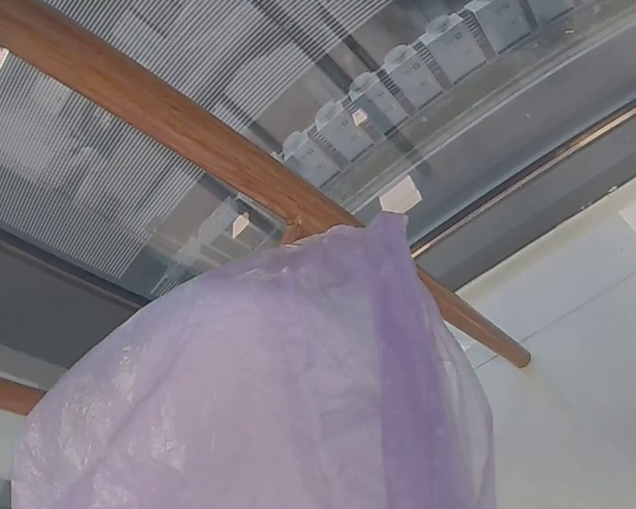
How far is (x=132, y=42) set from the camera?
1.380ft

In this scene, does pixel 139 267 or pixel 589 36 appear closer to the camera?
pixel 589 36

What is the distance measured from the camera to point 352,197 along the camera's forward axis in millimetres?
580

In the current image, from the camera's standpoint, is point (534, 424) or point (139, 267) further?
point (139, 267)

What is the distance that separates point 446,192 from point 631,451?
0.438 m

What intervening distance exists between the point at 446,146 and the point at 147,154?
38.0 cm

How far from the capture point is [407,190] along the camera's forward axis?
0.579 metres

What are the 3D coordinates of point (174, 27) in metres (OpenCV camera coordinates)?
(-0.160, -0.240, 0.419)

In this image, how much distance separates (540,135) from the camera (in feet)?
1.736

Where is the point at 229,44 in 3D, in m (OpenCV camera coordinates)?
(-0.103, -0.227, 0.437)

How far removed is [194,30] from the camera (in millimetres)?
424

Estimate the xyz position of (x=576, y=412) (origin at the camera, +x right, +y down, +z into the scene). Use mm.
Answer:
(304, 185, 388)

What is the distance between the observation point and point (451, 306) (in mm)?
358

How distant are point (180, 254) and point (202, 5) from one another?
0.324 metres

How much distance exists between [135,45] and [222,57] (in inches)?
3.76

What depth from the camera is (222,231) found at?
586mm

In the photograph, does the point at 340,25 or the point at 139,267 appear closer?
the point at 340,25

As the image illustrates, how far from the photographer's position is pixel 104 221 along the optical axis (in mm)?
543

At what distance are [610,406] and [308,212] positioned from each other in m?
0.411

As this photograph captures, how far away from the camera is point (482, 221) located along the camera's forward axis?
1.881ft

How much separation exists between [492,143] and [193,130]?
0.467 meters
